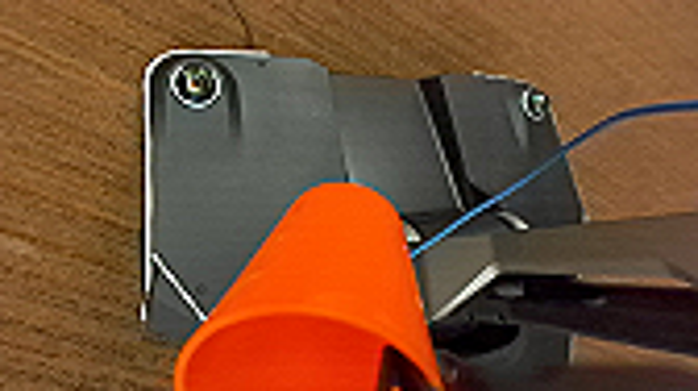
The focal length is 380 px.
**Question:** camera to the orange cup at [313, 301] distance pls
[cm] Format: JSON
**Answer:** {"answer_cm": 10}

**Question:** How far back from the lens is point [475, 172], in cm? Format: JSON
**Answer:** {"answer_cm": 57}

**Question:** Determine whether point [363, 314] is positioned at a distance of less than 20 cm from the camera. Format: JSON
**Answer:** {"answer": true}

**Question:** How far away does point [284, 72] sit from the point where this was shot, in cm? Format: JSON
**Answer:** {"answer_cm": 50}

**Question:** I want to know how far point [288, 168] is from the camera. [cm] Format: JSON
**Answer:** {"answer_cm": 46}

